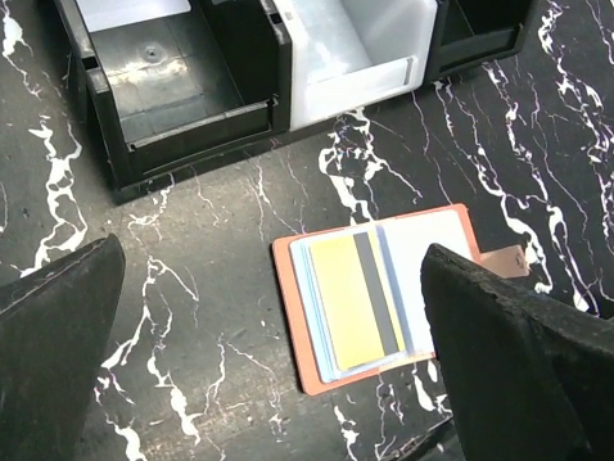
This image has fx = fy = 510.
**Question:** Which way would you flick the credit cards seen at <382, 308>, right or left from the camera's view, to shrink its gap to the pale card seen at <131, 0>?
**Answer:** Left

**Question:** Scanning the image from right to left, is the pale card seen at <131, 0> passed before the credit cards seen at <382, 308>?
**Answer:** No

